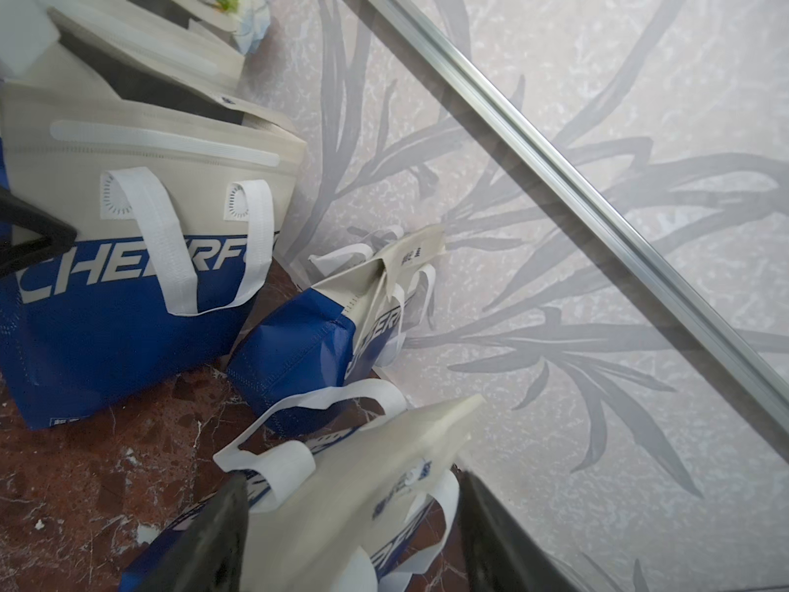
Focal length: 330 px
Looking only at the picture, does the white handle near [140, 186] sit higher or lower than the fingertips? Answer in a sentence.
The white handle near [140, 186] is higher in the picture.
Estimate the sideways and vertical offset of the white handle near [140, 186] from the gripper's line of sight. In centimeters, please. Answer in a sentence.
The end effector points straight at the white handle near [140, 186] after shifting 13.5 cm left and 5.3 cm up.
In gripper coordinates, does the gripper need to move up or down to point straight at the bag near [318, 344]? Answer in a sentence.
In gripper coordinates, the vertical direction toward the bag near [318, 344] is down.
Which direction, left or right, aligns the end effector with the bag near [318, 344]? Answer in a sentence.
Relative to my fingers, the bag near [318, 344] is on my left.
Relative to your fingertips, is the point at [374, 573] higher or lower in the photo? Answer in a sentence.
The point at [374, 573] is lower in the photo.
